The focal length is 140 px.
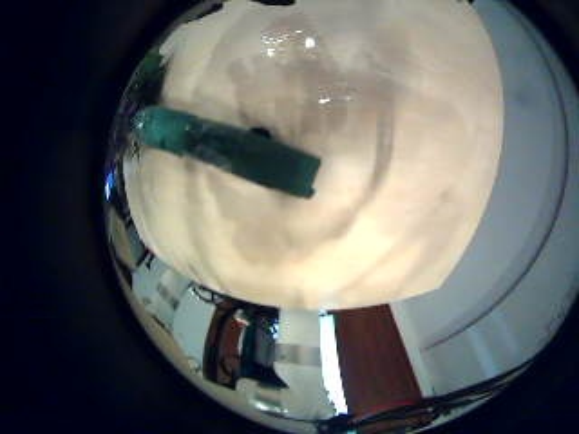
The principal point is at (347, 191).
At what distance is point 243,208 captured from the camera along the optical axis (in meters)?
0.126

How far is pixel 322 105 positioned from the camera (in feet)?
0.340

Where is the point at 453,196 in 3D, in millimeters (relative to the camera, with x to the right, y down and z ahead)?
(144, 7, 156)

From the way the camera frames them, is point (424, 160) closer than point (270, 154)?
No

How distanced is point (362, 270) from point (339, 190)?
0.129 m

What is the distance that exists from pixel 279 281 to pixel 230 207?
133 mm

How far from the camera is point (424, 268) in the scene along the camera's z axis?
8.10 inches

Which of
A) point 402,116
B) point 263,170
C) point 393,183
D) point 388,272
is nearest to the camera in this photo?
point 263,170

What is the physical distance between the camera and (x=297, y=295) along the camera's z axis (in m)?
0.189

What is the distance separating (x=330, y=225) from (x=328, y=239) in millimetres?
21

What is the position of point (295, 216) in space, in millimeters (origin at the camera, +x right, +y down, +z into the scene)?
(-55, 26, 136)

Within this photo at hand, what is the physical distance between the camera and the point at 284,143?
0.362 feet

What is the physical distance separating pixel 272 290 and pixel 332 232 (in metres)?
0.169

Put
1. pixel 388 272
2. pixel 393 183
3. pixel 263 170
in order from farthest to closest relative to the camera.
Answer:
pixel 388 272 → pixel 393 183 → pixel 263 170

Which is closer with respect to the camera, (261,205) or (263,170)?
(263,170)

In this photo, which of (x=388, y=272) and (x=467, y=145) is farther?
(x=388, y=272)

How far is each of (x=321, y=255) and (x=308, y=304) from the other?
147mm

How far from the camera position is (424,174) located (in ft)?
0.454

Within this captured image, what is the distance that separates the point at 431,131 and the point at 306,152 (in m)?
0.129

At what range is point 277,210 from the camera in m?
0.132

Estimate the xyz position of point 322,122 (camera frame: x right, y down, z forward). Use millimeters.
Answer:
(-22, -60, 109)

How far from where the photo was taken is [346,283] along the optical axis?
0.614ft

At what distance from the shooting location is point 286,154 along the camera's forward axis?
0.097 meters
